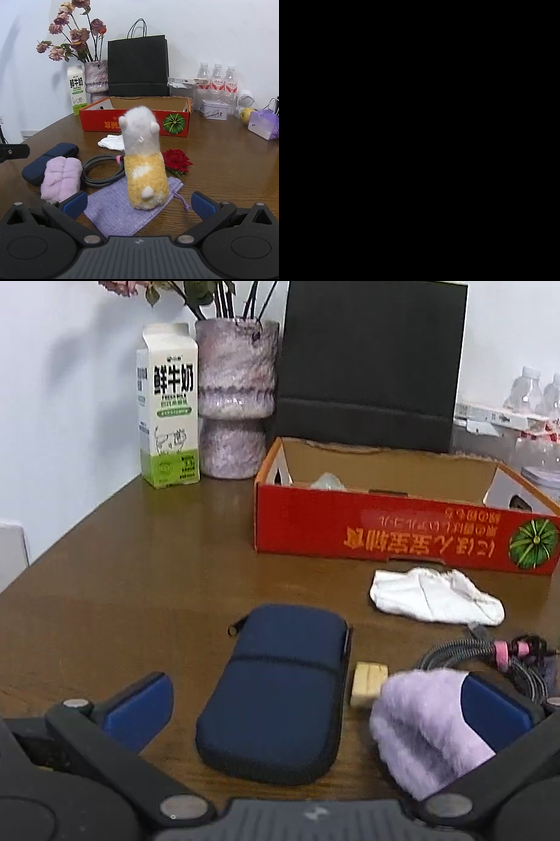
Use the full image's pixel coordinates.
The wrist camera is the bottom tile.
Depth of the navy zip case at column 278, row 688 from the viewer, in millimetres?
Around 239 mm

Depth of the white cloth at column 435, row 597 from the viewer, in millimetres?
Around 371 mm

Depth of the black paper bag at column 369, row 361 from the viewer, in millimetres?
Around 581 mm

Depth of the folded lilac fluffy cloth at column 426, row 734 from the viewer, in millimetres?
Around 192 mm

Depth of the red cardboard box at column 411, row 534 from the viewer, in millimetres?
Around 430 mm

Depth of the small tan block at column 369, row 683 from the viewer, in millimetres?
Around 269 mm

